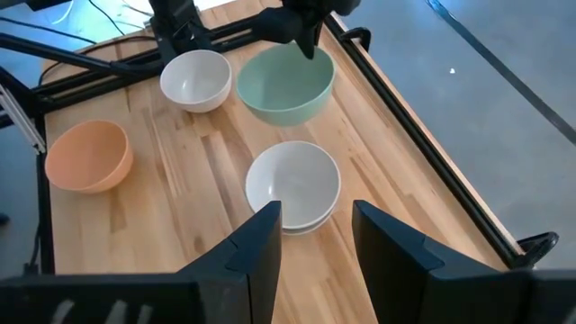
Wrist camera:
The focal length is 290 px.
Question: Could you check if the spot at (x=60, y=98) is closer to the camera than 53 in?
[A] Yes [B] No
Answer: [A] Yes

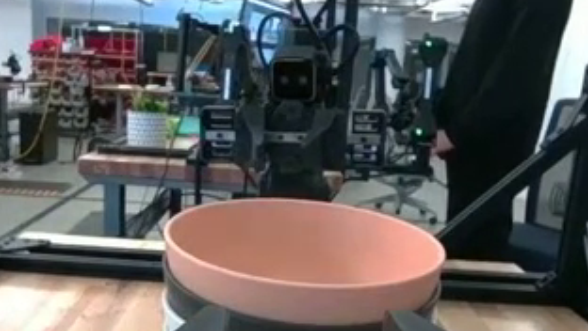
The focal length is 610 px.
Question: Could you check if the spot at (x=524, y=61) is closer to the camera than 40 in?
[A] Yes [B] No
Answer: [B] No

